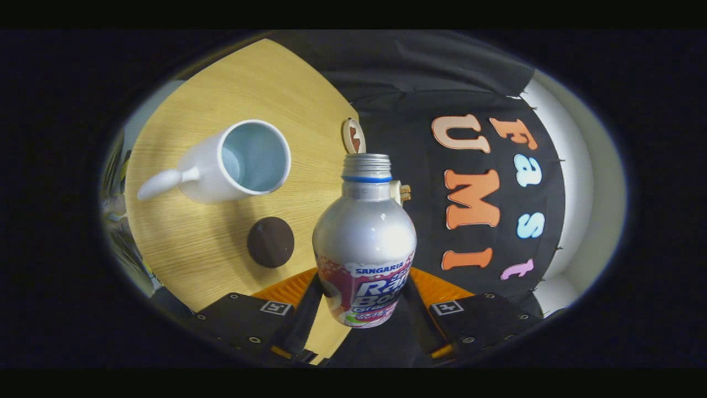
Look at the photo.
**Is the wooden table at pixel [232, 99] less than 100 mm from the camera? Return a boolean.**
false

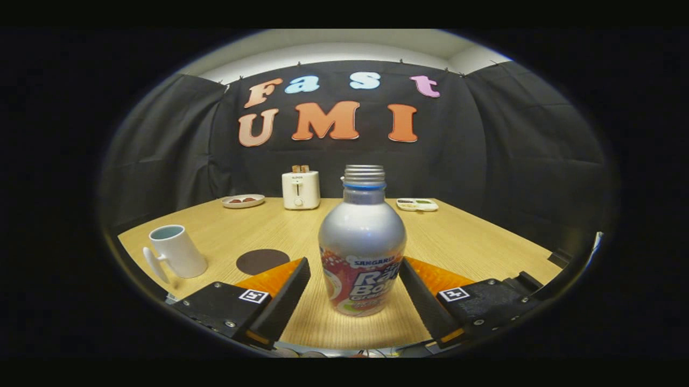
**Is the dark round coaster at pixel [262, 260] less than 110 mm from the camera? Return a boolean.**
false

